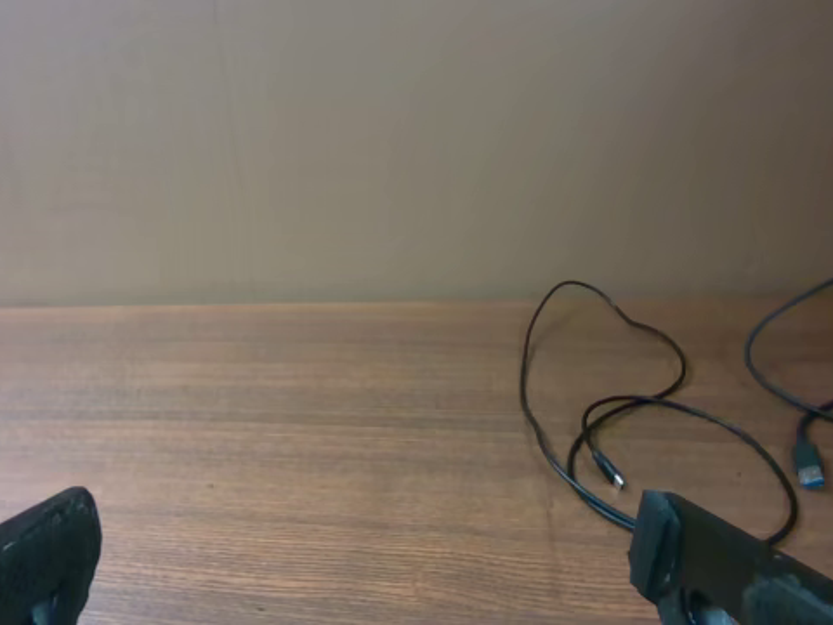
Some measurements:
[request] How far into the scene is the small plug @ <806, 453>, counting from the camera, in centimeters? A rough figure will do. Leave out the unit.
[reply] 36
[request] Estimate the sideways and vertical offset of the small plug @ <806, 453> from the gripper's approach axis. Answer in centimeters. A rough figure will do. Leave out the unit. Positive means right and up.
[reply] [+28, -17]
